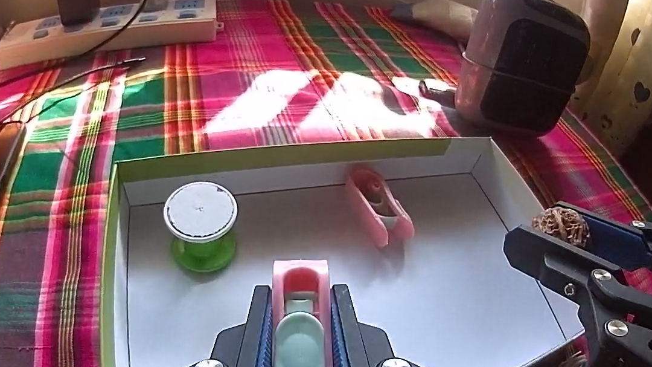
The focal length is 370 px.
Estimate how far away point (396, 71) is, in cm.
35.3
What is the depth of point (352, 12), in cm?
45.6
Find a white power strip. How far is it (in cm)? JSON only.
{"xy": [187, 18], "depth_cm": 32.4}
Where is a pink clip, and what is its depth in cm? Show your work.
Location: (385, 220)
Edges: (355, 168), (396, 238)
Span in pixels = sqrt((396 - 355)**2 + (238 - 168)**2) = 81 px
True span ~ 4.6 cm
Depth = focal length * true span / span in pixels = 370 * 4.6 / 81 = 21.0 cm
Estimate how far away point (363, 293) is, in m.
0.183
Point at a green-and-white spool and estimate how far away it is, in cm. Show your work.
Location: (201, 209)
Edges: (200, 181), (200, 272)
Span in pixels = 272 - 181 = 91 px
True span ~ 4.4 cm
Depth = focal length * true span / span in pixels = 370 * 4.4 / 91 = 17.9 cm
